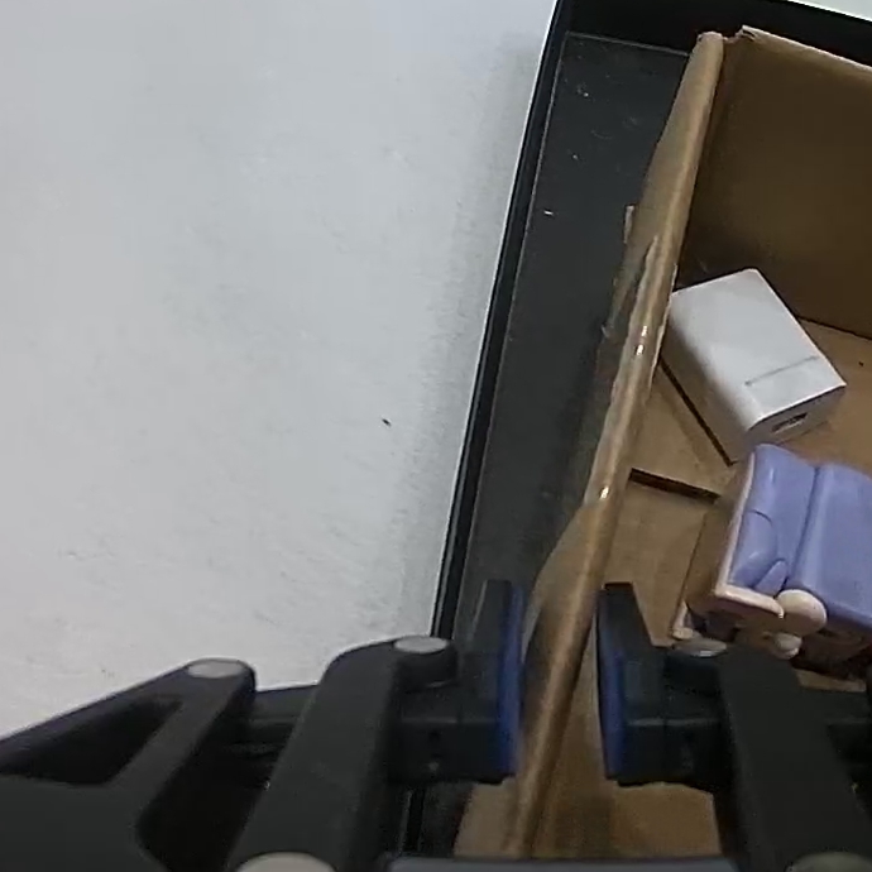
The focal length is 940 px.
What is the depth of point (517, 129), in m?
0.339
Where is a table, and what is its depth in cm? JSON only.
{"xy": [67, 171], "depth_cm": 30.4}
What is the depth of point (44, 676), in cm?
21.3
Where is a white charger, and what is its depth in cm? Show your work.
Location: (756, 360)
Opposite edges: (693, 286), (795, 435)
Apparent size = sqrt((795 - 693)**2 + (435 - 286)**2) = 181 px
Real size ~ 5.1 cm
Distance = focal length * real size / apparent size = 940 * 5.1 / 181 = 26.5 cm
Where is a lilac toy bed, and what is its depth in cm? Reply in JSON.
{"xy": [825, 537], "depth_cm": 21.0}
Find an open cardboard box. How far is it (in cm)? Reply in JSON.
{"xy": [838, 196], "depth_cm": 25.0}
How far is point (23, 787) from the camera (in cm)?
6.4
